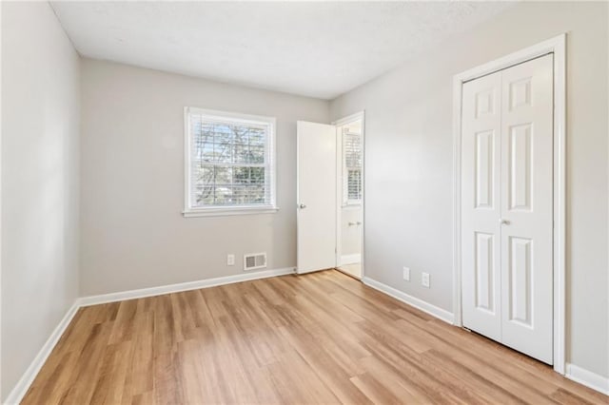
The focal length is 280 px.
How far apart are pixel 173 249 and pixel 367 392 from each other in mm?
2619

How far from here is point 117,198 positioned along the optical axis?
3.08 m

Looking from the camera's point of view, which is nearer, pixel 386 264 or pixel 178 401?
pixel 178 401

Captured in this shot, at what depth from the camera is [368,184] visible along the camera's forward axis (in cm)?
357

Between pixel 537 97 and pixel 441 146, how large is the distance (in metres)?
0.79

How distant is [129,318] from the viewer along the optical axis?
8.72 feet

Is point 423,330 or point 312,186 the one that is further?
point 312,186

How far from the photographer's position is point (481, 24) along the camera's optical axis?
2307 mm

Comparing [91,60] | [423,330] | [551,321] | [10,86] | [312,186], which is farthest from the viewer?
[312,186]

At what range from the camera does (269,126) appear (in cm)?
394

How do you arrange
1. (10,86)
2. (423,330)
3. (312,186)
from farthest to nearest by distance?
(312,186), (423,330), (10,86)

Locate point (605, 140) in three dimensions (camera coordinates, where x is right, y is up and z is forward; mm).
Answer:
(1777, 368, 1671)

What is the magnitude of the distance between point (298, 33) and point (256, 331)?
2.60 metres

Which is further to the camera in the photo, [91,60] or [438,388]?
[91,60]

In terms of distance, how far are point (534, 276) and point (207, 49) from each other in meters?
3.36

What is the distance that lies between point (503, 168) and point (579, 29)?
3.06 ft

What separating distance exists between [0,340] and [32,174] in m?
1.01

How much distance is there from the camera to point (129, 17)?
227cm

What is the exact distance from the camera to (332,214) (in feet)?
14.0

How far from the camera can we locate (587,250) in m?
1.75

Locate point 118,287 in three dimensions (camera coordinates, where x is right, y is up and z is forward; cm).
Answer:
(-203, -93, 310)

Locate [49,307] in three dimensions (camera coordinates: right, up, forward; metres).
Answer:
(-1.93, -0.80, 2.14)

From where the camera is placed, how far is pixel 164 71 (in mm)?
3277
